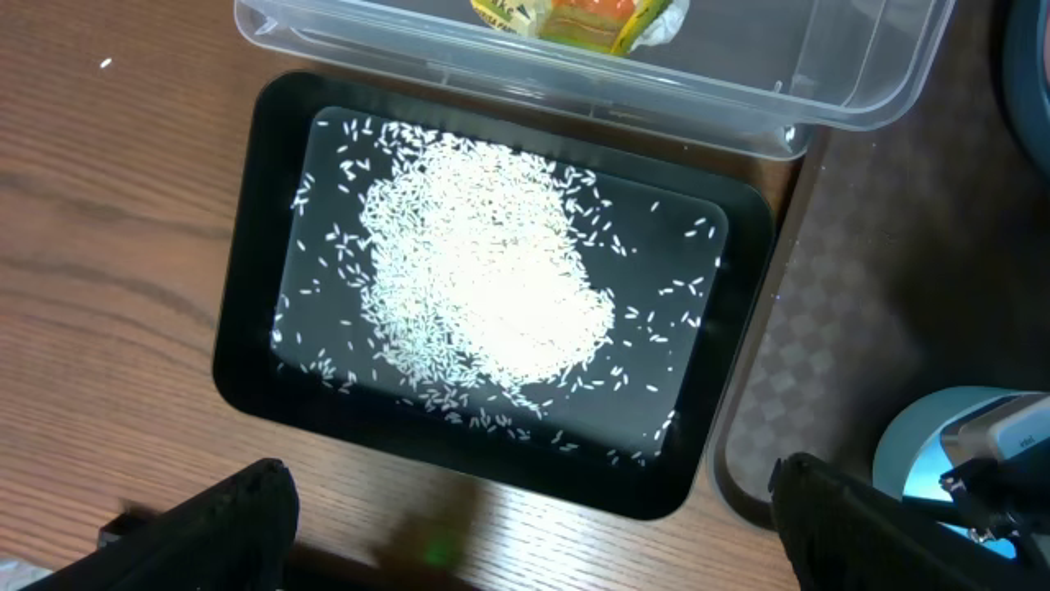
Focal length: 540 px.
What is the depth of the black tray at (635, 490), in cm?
29.8
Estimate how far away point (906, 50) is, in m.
0.193
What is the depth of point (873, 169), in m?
0.292
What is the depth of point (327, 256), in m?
0.316
